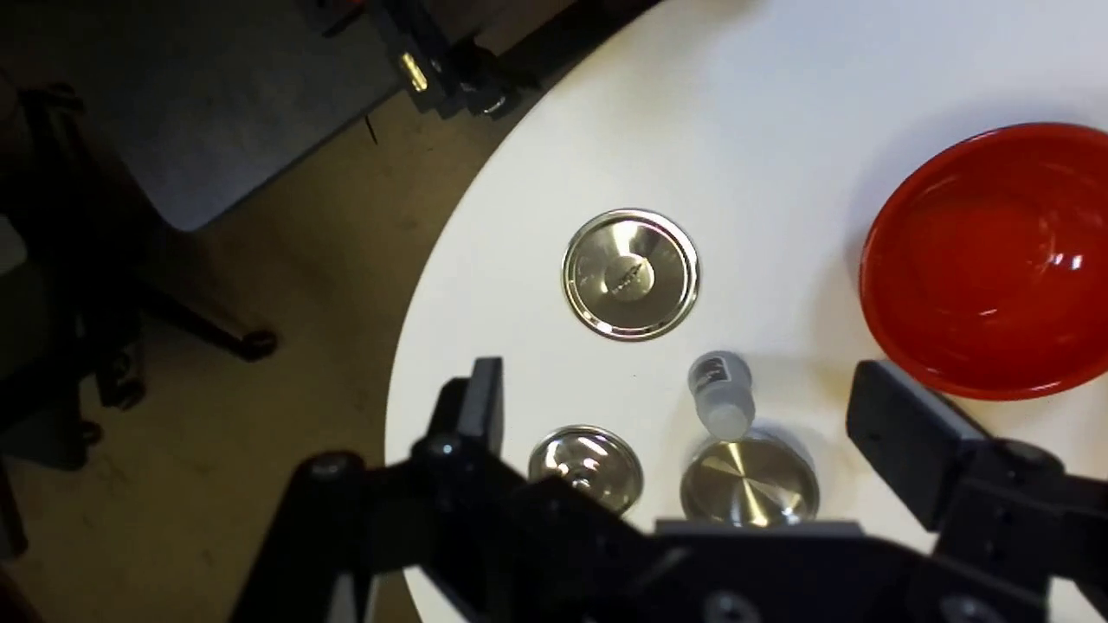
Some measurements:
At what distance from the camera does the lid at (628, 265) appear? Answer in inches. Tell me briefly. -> Depth: 18.2 inches.
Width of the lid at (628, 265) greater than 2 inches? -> Yes.
